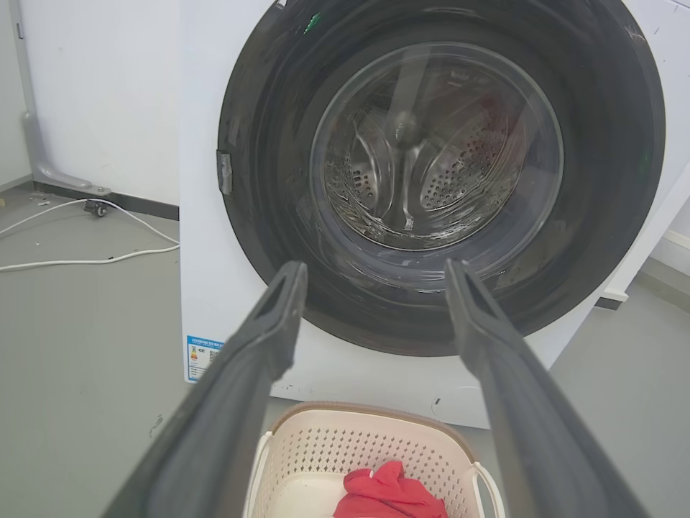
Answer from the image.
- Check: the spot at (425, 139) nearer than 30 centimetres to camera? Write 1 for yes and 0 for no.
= 0
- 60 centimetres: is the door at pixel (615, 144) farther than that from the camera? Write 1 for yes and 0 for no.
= 0
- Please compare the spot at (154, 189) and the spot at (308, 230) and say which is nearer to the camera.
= spot at (308, 230)
